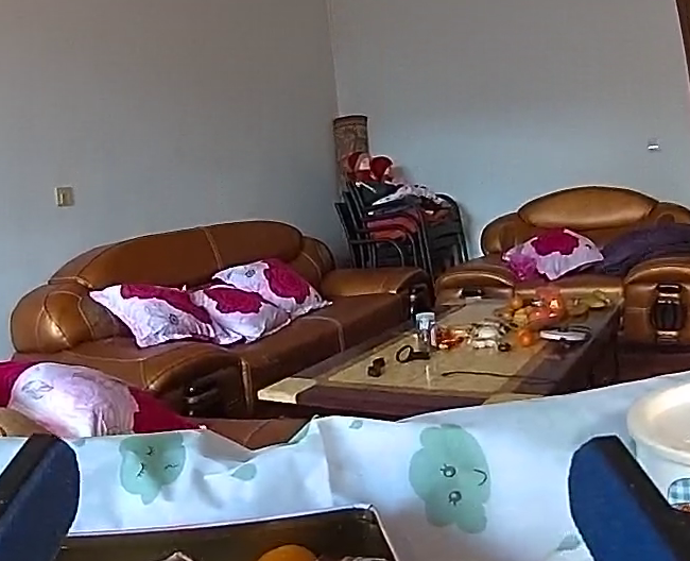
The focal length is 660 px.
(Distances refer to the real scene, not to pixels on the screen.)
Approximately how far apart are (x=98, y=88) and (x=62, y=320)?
127.4 centimetres

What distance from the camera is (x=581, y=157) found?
162.26 inches

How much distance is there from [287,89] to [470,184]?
1.443 metres

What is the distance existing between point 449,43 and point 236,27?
154.1 cm

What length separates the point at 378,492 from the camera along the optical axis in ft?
1.132

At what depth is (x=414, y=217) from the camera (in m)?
4.169

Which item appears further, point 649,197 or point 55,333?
point 649,197

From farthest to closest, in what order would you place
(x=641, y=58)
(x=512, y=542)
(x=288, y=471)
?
(x=641, y=58) → (x=288, y=471) → (x=512, y=542)

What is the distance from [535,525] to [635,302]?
3.077 metres

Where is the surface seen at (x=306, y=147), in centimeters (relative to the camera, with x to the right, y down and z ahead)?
(-26.9, -93.2, 450.8)

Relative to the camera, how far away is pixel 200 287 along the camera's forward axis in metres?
3.038

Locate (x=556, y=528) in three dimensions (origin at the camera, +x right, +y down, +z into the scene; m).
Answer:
(0.113, 0.132, 0.318)

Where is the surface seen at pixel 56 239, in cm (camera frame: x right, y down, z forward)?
(-133.4, -18.3, 281.6)

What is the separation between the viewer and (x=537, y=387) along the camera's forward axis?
1.575 metres

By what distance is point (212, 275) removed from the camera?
3.214 metres

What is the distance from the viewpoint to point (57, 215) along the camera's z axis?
2821mm

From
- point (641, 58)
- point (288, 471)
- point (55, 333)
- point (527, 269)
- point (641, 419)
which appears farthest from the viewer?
point (641, 58)

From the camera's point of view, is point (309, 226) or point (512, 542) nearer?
point (512, 542)

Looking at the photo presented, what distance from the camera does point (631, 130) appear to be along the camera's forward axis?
3.946 meters

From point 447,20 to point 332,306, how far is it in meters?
2.425

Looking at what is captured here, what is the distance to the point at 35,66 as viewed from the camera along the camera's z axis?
2707 millimetres

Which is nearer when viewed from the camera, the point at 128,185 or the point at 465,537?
the point at 465,537

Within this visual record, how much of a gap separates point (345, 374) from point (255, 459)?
1.546 meters
